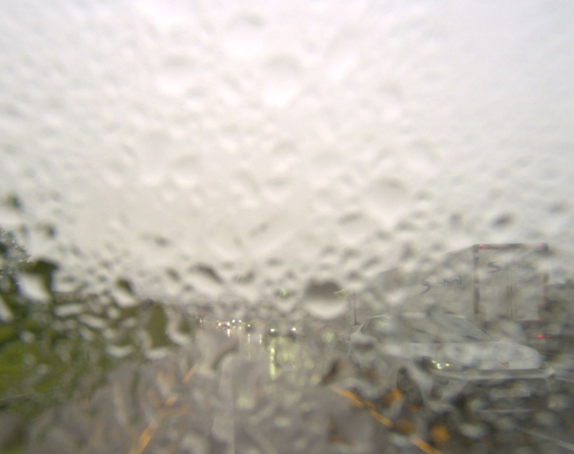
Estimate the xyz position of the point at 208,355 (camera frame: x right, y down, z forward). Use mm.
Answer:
(-3560, 5718, 17335)

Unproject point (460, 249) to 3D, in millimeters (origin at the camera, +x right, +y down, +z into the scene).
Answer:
(5997, 924, 15597)

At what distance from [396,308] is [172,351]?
40.3 feet

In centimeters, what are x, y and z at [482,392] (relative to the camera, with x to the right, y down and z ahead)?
(274, 234, 583)

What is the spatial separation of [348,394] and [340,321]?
4097 centimetres

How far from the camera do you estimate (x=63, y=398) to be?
23.9ft

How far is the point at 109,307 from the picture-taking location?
70.0 meters

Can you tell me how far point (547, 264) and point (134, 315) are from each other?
71.9 m

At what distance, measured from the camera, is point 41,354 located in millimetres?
17898

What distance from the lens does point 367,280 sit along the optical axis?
26.4 m

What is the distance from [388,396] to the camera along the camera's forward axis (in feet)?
21.8

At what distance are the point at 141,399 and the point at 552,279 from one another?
13094 mm

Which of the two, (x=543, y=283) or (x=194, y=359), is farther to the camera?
(x=194, y=359)

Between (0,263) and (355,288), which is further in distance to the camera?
(0,263)

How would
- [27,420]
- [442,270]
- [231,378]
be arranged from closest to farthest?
[27,420] < [231,378] < [442,270]

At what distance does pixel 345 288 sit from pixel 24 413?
39.8m

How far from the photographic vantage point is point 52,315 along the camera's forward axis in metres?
32.6

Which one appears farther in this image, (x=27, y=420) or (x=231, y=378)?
(x=231, y=378)

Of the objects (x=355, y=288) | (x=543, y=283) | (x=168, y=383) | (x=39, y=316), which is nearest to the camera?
(x=168, y=383)

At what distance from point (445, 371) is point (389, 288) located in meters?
17.1

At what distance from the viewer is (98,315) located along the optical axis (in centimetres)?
6435

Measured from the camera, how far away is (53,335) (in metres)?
32.7

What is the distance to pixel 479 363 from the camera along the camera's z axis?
20.7 feet
